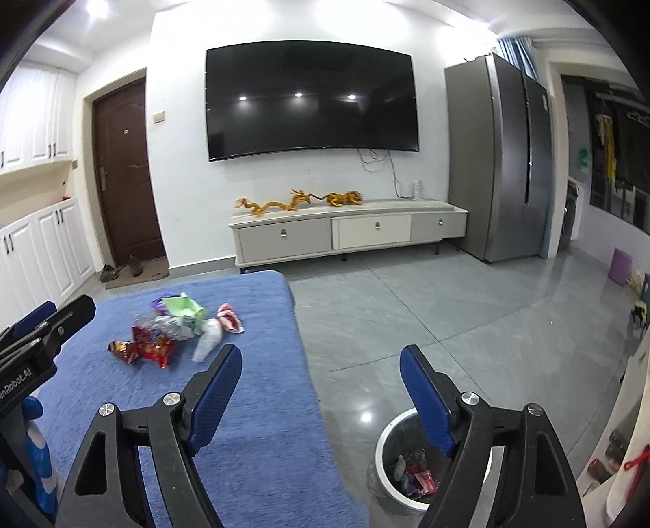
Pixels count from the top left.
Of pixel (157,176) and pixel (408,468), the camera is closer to pixel (408,468).
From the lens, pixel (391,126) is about 1.56m away.
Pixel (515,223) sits 1.57m from the camera.
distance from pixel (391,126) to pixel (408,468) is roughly 2.01m
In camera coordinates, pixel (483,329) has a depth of 1.06m.
